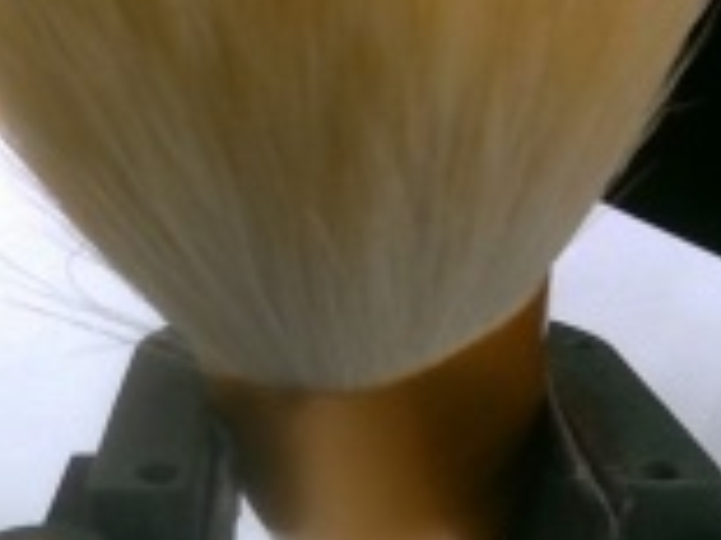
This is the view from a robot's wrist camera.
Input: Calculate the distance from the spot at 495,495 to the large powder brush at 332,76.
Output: roughly 4.6 centimeters
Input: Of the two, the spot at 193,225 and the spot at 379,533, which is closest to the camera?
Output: The spot at 193,225 is nearer the lens.
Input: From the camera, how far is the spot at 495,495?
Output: Somewhere near 8.9 centimeters.
